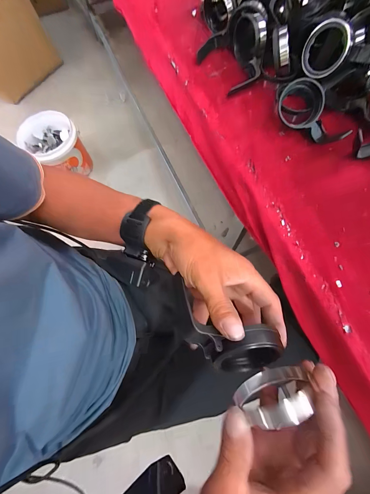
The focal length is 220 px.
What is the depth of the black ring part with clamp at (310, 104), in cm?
36.0
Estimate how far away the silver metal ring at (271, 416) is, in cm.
19.3
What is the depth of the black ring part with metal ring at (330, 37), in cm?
35.4
